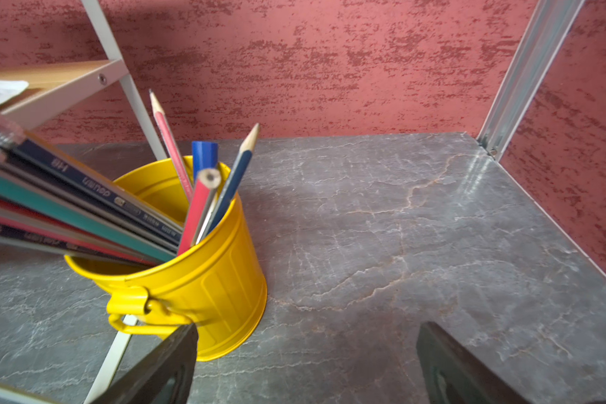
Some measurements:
Input: Please say if the yellow cup is on the left or right of the tool.
Output: left
Input: Determine if the end effector, advanced 20 mm along its pointing direction, would still be short of the yellow cup.
Output: yes
